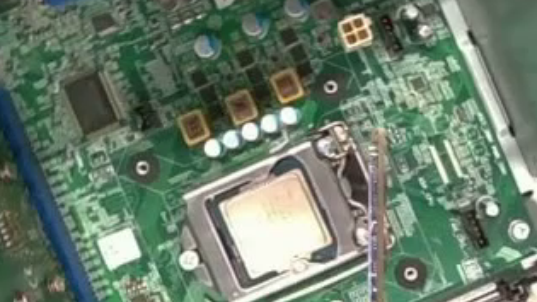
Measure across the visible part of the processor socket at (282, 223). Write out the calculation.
Actual span ~ 4.6 cm
Endpoints: (254, 164), (309, 278)
Span in pixels = sqrt((309 - 254)**2 + (278 - 164)**2) = 127 px
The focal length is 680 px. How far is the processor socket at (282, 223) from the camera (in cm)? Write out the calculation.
Distance = focal length * actual span / span in pixels = 680 * 4.6 / 127 = 24.6 cm
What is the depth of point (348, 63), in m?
0.252
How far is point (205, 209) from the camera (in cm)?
24.5
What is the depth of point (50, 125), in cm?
24.9
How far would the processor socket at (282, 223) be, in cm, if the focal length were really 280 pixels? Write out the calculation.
Distance = focal length * actual span / span in pixels = 280 * 4.6 / 127 = 10.1 cm
